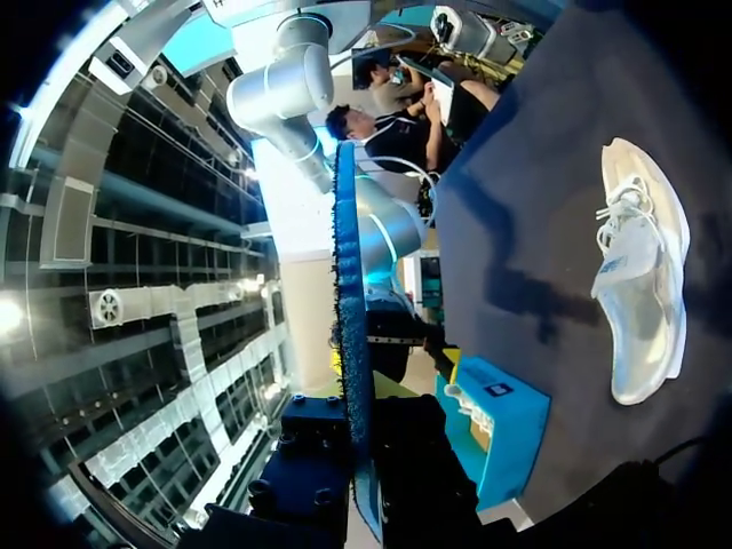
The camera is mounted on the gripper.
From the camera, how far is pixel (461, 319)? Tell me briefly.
Approximately 31.7 inches.
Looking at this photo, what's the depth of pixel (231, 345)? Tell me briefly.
207.6 inches.
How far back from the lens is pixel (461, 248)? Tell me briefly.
30.1 inches or so.
